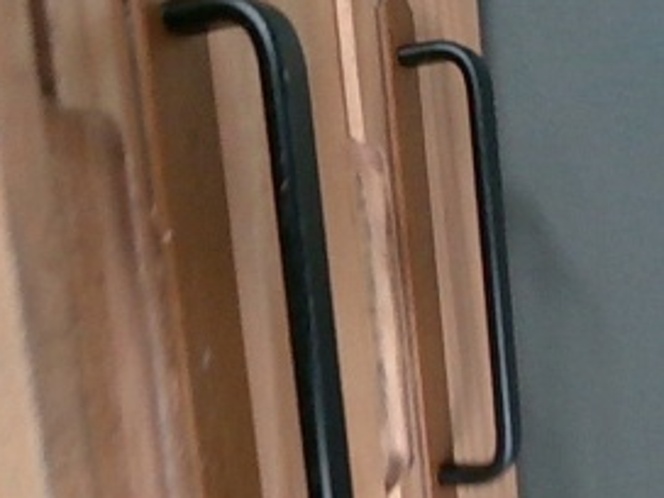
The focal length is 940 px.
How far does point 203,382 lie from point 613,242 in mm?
294

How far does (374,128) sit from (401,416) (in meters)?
0.10

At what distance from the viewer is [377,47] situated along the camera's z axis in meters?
0.33

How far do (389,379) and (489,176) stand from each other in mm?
91

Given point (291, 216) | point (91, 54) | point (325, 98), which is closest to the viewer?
point (91, 54)

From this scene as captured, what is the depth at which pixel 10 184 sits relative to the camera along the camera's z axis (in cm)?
16.7

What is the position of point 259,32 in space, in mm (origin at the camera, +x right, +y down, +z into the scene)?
(-16, -46, 208)

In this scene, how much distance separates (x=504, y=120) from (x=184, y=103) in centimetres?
28.3

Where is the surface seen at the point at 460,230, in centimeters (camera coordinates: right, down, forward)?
(5.1, -0.7, 38.4)

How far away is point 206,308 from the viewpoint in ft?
0.71

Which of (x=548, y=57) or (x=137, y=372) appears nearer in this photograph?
(x=137, y=372)

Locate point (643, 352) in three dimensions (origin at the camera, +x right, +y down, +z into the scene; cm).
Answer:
(14.8, 5.0, 45.3)

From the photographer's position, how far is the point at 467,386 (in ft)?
1.24

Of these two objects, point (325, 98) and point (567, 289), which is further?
point (567, 289)

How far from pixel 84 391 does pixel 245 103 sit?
93 mm

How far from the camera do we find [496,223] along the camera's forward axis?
369mm

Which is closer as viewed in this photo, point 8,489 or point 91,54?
point 8,489

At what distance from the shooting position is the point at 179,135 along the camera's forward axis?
0.700 feet

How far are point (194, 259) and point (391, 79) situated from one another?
144mm

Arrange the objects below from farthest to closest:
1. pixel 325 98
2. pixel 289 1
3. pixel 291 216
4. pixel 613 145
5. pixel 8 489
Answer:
pixel 613 145 > pixel 325 98 > pixel 289 1 > pixel 291 216 > pixel 8 489

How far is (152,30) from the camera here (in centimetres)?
20.9

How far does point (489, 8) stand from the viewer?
1.546ft

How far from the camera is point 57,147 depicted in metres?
0.18
